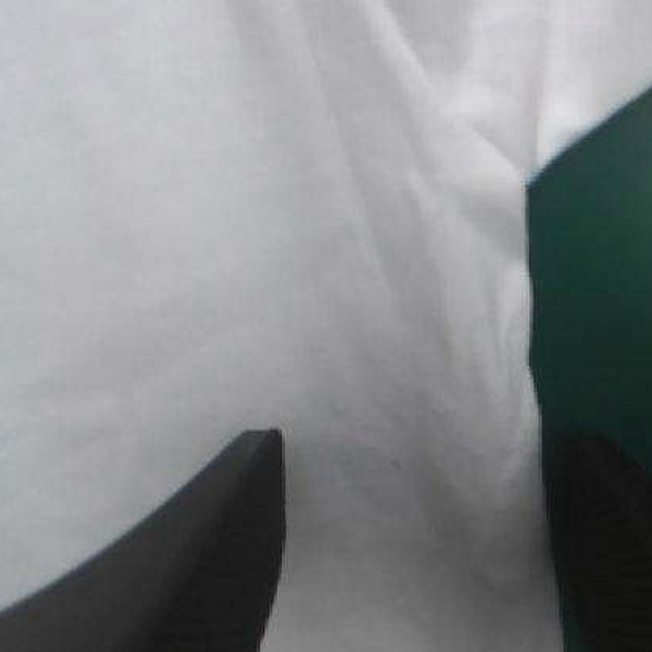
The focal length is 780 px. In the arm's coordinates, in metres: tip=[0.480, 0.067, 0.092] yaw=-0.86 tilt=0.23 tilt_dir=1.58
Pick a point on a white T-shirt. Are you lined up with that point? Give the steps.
White T-shirt: at (224, 172)
Going straight down, the gripper lands at: (429, 477)
Error right in the picture: about -0.032 m
Error up in the picture: about 0.047 m
Picture right, in the arm's axes = (cos(yaw), sin(yaw)) = (cos(-0.86), sin(-0.86)) = (0.652, -0.758)
Picture up, in the arm's axes = (-sin(yaw), cos(yaw)) = (0.758, 0.652)
Move = error right * picture right + error up * picture up = -0.032 * (0.652, -0.758) + 0.047 * (0.758, 0.652) = (0.015, 0.055) m
New position = tip + move = (0.480, 0.067) + (0.015, 0.055) = (0.495, 0.122) m
Length of the move = sqrt(0.015^2 + 0.055^2) = 0.057 m
Lined up (within 0.02 m)? 0.057 >= 0.02, so no
